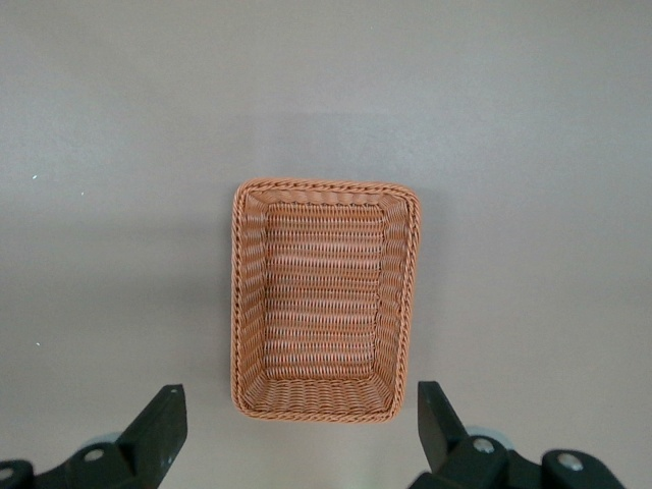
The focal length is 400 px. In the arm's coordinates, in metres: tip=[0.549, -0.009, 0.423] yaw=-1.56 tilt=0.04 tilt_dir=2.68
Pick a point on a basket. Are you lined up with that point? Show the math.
Basket: at (324, 250)
Going straight down, the gripper lands at: (323, 242)
Gap right in the picture ~ 0.001 m
Gap up in the picture ~ -0.011 m
Picture right, in the arm's axes = (cos(yaw), sin(yaw)) = (cos(-1.56), sin(-1.56)) = (0.011, -1.000)
Picture up, in the arm's axes = (-sin(yaw), cos(yaw)) = (1.000, 0.011)
Move = gap right * picture right + gap up * picture up = 0.001 * (0.011, -1.000) + (-0.011) * (1.000, 0.011) = (-0.011, -0.001) m
Goal = tip + move = (0.549, -0.009) + (-0.011, -0.001) = (0.538, -0.010) m
Distance to move = sqrt((-0.011)**2 + (-0.001)**2) = 0.011 m
Lined up (within 0.02 m)? 0.011 < 0.02, so yes
